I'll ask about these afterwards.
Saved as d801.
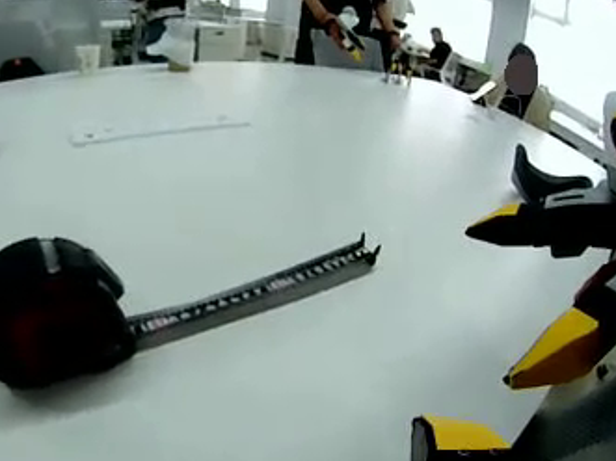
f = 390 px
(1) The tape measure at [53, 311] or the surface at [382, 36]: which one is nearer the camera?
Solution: It looks like the tape measure at [53, 311] is nearer.
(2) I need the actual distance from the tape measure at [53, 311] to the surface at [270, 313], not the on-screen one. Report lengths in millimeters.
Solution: Straight line: 166 mm.
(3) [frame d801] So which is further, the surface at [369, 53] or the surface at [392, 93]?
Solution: The surface at [369, 53] is further.
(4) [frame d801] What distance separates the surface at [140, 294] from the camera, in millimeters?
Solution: Maybe 280 mm.
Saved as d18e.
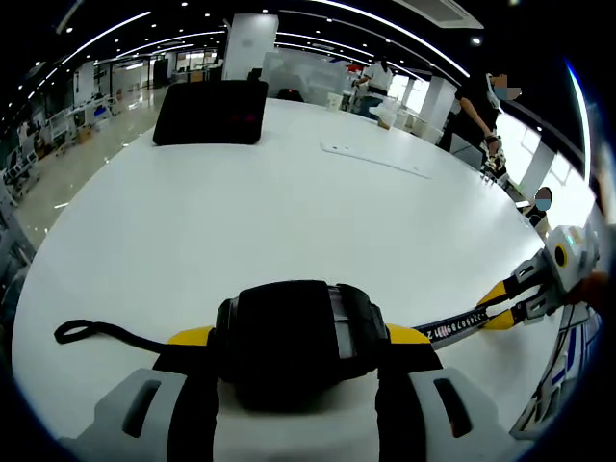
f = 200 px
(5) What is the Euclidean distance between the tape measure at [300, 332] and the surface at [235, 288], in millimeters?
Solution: Straight line: 114 mm.
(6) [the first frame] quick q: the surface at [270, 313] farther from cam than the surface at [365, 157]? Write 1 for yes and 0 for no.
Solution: 0
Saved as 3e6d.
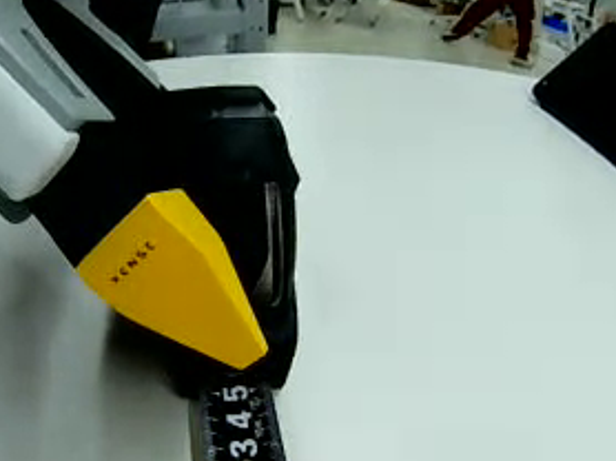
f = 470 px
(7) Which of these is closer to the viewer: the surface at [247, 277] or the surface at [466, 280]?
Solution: Looks like the surface at [247, 277].
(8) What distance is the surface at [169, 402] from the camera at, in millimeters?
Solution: Its depth is about 151 mm.
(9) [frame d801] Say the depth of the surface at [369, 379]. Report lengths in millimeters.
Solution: Looks like 263 mm.
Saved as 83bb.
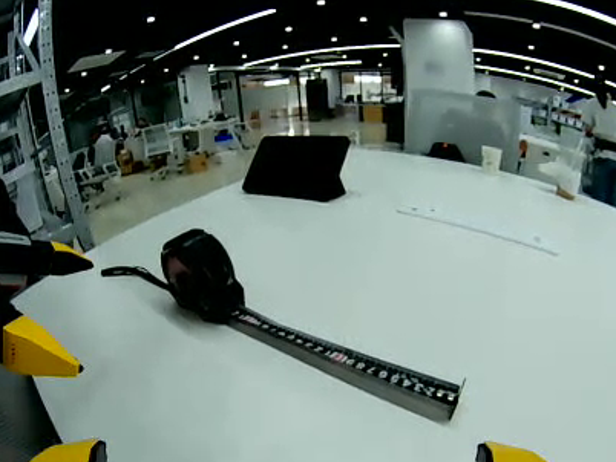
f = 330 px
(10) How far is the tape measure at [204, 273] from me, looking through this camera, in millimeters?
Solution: About 294 mm.
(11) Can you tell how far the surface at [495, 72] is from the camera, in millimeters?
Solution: The camera is 4946 mm from the surface at [495, 72].
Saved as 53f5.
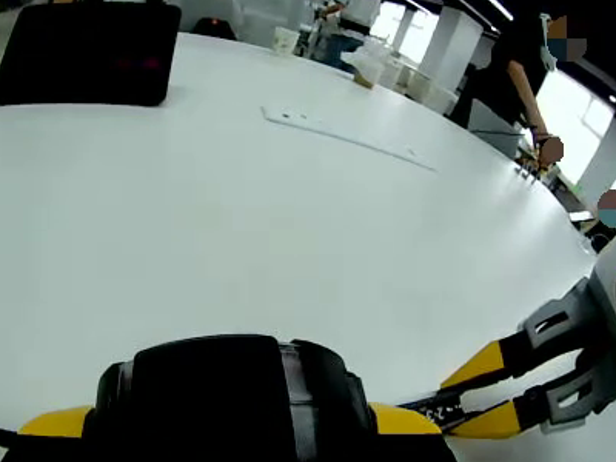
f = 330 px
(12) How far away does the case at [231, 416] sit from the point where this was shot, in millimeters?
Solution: 62 mm.
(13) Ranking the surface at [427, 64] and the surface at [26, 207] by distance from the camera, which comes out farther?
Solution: the surface at [427, 64]
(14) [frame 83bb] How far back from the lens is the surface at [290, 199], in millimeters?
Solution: Roughly 647 mm from the viewpoint.
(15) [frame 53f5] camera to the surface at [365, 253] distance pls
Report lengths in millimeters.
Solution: I'd estimate 278 mm.
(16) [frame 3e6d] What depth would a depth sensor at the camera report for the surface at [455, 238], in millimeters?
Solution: The depth is 243 mm.
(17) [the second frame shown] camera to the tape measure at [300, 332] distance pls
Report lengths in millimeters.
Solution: Roughly 66 mm.
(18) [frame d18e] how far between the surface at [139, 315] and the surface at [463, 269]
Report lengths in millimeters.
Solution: It comes to 405 mm.
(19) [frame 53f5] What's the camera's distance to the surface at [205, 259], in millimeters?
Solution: 204 mm, roughly.
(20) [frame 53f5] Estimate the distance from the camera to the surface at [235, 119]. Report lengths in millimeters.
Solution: It's roughly 386 mm from the lens.
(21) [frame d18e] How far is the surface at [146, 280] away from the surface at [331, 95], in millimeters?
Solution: ~915 mm
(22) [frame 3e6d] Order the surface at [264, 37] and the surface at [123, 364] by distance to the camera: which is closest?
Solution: The surface at [123, 364], by the look of it.
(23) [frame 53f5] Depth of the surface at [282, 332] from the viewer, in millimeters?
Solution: It's about 187 mm away.
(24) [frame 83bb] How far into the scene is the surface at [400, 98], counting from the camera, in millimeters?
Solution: Depth: 5186 mm.
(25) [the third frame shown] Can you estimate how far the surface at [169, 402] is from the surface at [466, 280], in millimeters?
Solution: About 146 mm apart.
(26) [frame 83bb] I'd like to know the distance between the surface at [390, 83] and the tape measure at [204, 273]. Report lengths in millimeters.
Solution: Estimated: 5798 mm.
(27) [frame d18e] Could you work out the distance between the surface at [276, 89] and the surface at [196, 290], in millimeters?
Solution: It comes to 1085 mm.
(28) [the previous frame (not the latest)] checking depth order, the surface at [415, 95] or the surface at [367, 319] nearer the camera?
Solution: I'd say the surface at [367, 319].
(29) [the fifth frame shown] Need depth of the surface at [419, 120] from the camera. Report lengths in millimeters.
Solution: 868 mm from the camera.
